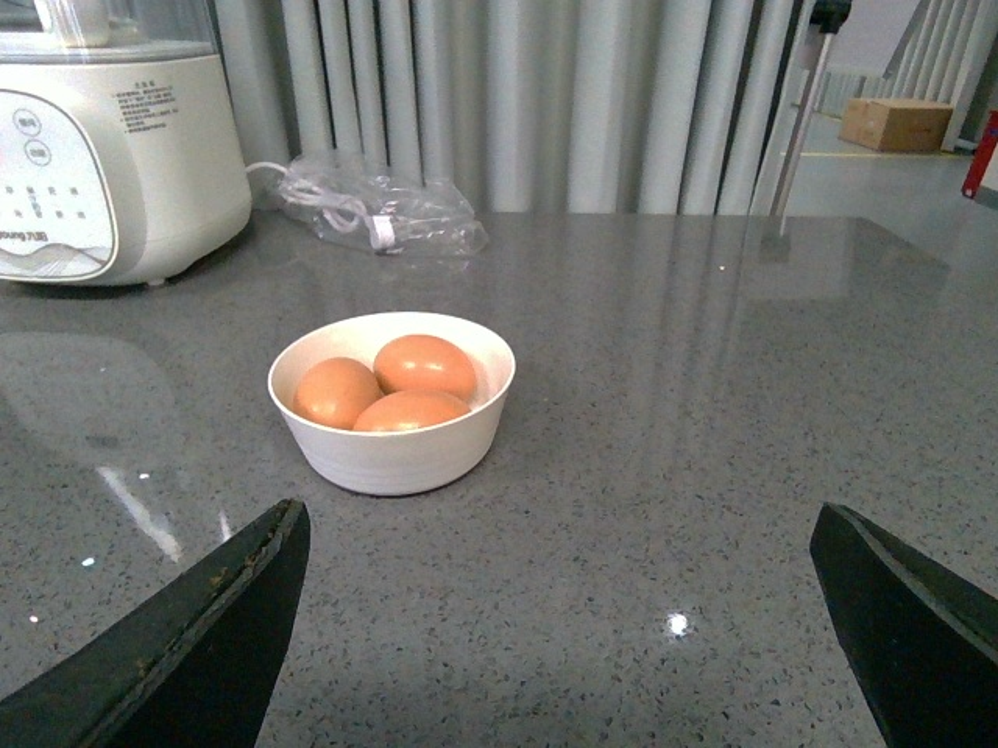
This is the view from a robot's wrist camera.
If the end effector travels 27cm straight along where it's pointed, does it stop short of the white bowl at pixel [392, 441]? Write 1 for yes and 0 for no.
0
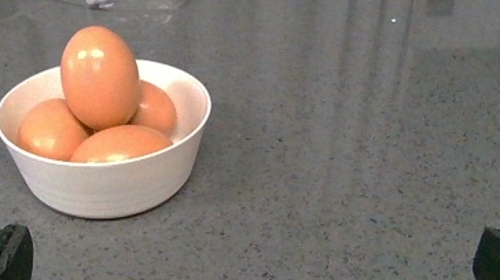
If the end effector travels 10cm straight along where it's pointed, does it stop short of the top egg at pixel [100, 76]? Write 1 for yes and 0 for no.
1
